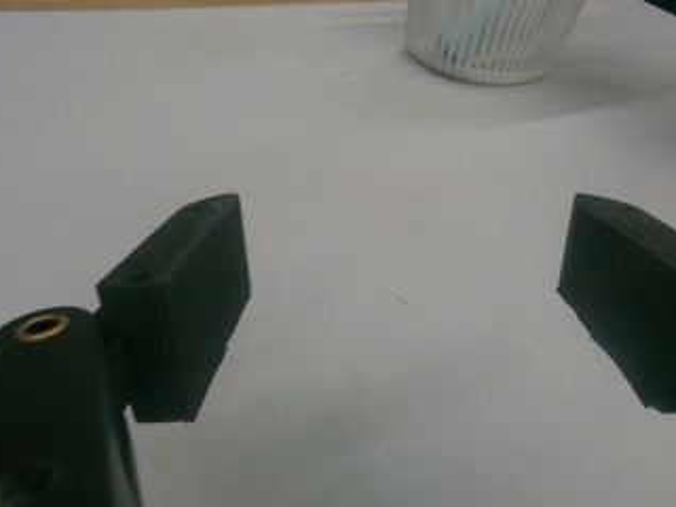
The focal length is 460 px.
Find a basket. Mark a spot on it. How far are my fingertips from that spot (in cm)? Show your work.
Where the fingertips would meet: pixel (403, 234), depth ≈ 10.8 cm
Basket: pixel (495, 49), depth ≈ 32.2 cm
Forward = object depth - fingertip depth = 32.2 - 10.8 = 21.4 cm
Right of the fingertips ≈ 7.4 cm
Down from the fingertips ≈ -13.9 cm
Distance = √(forward² + right² + down²) = √(21.4² + 7.4² + (-13.9)²) = 26.6 cm
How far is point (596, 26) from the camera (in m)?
0.51
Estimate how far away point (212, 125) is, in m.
0.25
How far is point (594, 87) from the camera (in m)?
0.38
